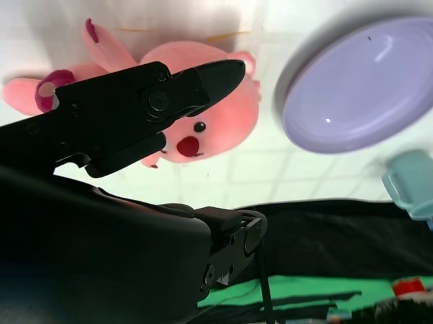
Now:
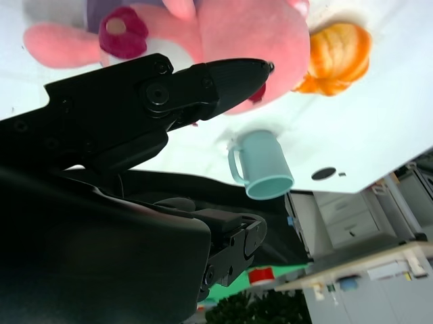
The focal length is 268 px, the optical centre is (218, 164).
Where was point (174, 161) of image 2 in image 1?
[322, 189]
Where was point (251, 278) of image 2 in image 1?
[396, 291]
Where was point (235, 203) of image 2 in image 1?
[364, 213]
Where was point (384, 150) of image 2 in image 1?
out of view
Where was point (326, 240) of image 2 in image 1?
out of view
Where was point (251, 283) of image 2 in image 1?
[397, 295]
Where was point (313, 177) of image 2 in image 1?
out of view
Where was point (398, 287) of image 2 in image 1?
out of view
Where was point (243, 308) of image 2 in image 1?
[372, 319]
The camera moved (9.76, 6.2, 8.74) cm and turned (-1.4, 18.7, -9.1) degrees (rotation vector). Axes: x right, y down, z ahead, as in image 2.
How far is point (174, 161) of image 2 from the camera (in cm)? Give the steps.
Match in image 1: (322, 189)
Lens distortion: small
With the camera's turn undone = (322, 189) rotated by (1.4, -18.7, 9.1) degrees = (226, 189)
Parallax in x = 226 - 174 = 52 px
Pixels from centre = 226 - 218 = 8 px
Depth = (focal length · move right - pixels from centre · move ahead) / parallax = (268 · 9.76 - 8 · 8.74) / 52 = (2615.68 - 69.92) / 52 = 2545.76 / 52 = 49.0 cm
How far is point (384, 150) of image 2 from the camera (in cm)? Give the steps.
Match in image 1: out of view, so can't triangulate
Estimated depth ≈ 56.6 cm
